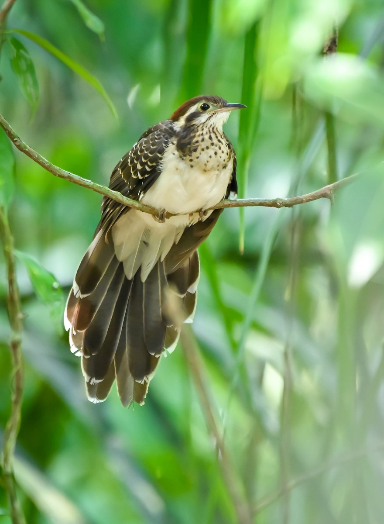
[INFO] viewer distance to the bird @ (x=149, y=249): 0.851 m
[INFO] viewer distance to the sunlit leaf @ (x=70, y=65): 0.692 m
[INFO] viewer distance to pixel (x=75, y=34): 1.009 m
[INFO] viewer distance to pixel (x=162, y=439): 0.978 m
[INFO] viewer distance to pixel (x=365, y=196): 0.414 m
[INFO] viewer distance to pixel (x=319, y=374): 0.862 m
